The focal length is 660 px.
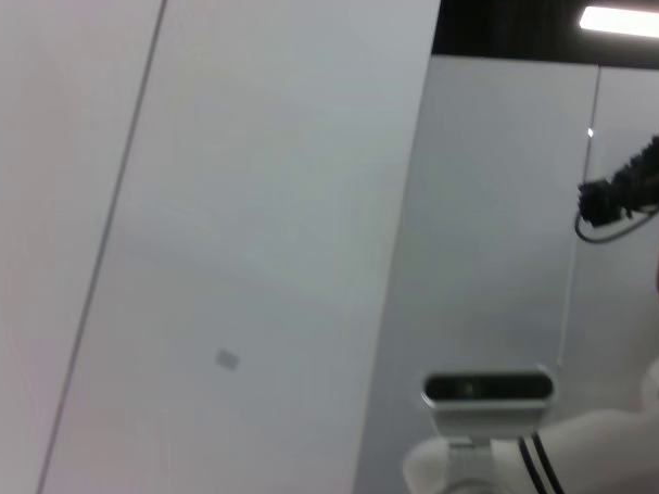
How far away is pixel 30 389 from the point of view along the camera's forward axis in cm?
80.7

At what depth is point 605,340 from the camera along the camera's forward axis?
4.503 feet

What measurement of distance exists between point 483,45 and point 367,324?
389.0cm

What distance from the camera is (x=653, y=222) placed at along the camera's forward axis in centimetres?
141.2

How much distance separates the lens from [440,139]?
5.155 ft

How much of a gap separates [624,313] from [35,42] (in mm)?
1185

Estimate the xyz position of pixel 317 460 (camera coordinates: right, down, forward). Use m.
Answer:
(-0.016, 0.289, 0.891)

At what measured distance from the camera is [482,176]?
1.52m

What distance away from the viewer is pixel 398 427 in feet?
4.64

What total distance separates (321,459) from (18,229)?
1.595 ft

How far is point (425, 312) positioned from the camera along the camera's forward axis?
1470 mm

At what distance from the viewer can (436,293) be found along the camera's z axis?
147.5 cm

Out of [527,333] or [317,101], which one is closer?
[317,101]

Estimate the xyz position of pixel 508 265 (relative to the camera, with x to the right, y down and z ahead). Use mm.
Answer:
(393, 41, 1458)

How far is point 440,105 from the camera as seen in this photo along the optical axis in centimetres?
159.4

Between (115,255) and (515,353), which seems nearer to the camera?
(115,255)

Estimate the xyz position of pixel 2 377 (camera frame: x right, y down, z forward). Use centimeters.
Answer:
(-38.6, 15.4, 78.6)

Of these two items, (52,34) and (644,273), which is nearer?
(52,34)

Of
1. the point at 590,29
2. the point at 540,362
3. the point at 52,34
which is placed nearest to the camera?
the point at 52,34

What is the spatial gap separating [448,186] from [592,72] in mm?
417

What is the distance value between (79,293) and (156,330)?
10.9cm

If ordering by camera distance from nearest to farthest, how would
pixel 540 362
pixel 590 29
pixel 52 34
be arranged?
pixel 52 34
pixel 540 362
pixel 590 29

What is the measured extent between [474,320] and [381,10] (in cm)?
71.4
